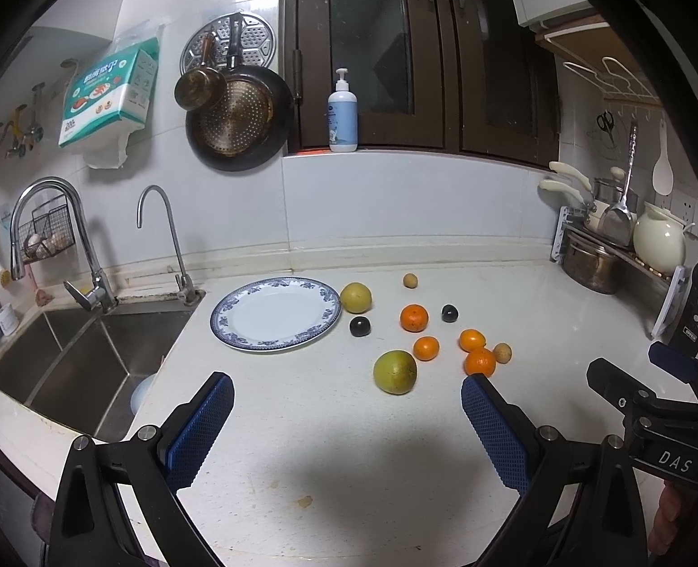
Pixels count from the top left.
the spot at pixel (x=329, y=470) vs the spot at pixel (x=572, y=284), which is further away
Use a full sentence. In this photo, of the spot at pixel (x=329, y=470) and the spot at pixel (x=572, y=284), the more distant one is the spot at pixel (x=572, y=284).
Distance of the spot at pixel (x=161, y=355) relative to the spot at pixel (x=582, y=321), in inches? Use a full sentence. The estimated distance from the spot at pixel (x=161, y=355) to the spot at pixel (x=582, y=321) is 36 inches.
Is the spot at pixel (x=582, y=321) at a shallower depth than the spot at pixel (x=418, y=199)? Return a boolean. True
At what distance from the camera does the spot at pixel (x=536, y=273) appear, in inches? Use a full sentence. In this image, the depth of the spot at pixel (x=536, y=273) is roughly 23 inches.
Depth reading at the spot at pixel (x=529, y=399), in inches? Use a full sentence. By my estimate, the spot at pixel (x=529, y=399) is 10 inches from the camera.
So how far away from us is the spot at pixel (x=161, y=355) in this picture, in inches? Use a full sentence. The depth of the spot at pixel (x=161, y=355) is 21 inches.
